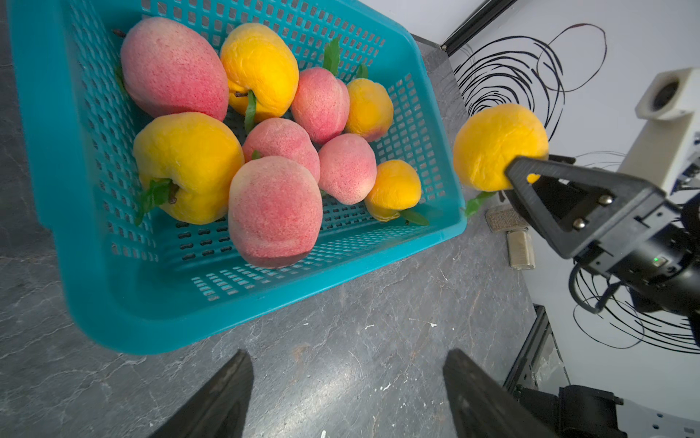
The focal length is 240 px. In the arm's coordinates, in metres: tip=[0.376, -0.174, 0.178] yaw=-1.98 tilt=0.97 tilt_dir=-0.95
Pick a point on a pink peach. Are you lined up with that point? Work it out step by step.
Pink peach: at (346, 156)
Going straight down, the gripper lands at: (236, 329)
Error right in the image ≈ 0.073 m
Error up in the image ≈ 0.161 m
Image right, in the arm's axes = (cos(yaw), sin(yaw)) = (cos(-1.98), sin(-1.98)) = (-0.398, -0.917)
Image up, in the arm's axes = (-sin(yaw), cos(yaw)) = (0.917, -0.398)
Move = error right · image right + error up · image up = 0.073 · (-0.398, -0.917) + 0.161 · (0.917, -0.398) = (0.119, -0.131) m
New position = tip + move = (0.376, -0.174) + (0.119, -0.131) = (0.495, -0.305) m
Length of the move = √(0.119² + (-0.131)²) = 0.177 m
Lined up (within 0.02 m)? 0.177 ≥ 0.02, so no
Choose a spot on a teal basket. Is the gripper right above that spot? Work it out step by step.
Teal basket: at (127, 269)
Going straight down, the gripper lands at: (236, 329)
Error right in the image ≈ -0.079 m
Error up in the image ≈ 0.037 m
Image right, in the arm's axes = (cos(yaw), sin(yaw)) = (cos(-1.98), sin(-1.98)) = (-0.398, -0.917)
Image up, in the arm's axes = (-sin(yaw), cos(yaw)) = (0.917, -0.398)
Move = error right · image right + error up · image up = -0.079 · (-0.398, -0.917) + 0.037 · (0.917, -0.398) = (0.065, 0.058) m
New position = tip + move = (0.376, -0.174) + (0.065, 0.058) = (0.441, -0.116) m
Length of the move = √(0.065² + 0.058²) = 0.087 m
Lined up (within 0.02 m)? 0.087 ≥ 0.02, so no
